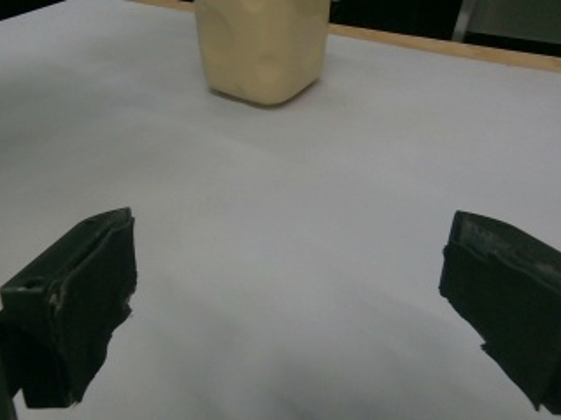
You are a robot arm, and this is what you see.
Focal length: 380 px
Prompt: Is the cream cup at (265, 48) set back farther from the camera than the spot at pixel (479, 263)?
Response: Yes

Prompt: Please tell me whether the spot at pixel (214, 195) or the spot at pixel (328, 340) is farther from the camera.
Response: The spot at pixel (214, 195)

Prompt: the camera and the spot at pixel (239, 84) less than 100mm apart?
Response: No

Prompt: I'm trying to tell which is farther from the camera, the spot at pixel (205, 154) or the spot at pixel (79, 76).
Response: The spot at pixel (79, 76)

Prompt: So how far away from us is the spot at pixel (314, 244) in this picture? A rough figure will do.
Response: About 193mm

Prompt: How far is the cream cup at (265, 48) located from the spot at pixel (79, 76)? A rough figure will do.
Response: About 204mm

